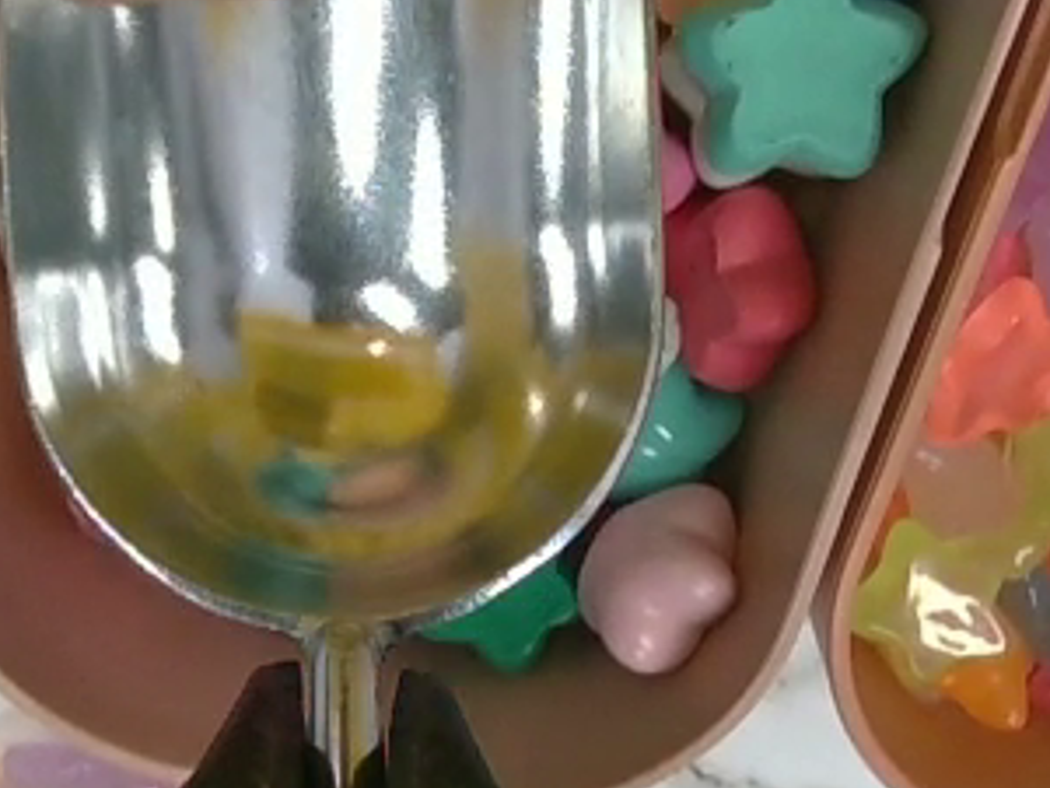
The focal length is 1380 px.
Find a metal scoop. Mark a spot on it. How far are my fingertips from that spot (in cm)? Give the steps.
Where the fingertips would meet: pixel (362, 708), depth ≈ 14.9 cm
Metal scoop: pixel (334, 222), depth ≈ 13.4 cm
Ahead = object depth - fingertip depth = 13.4 - 14.9 = -1.5 cm
Right of the fingertips ≈ -0.2 cm
Down from the fingertips ≈ -4.9 cm
Distance = sqrt(ahead^2 + right^2 + down^2) = sqrt((-1.5)^2 + (-0.2)^2 + (-4.9)^2) = 5.1 cm
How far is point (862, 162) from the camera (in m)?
0.14
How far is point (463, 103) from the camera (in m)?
0.13
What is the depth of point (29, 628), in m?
0.17
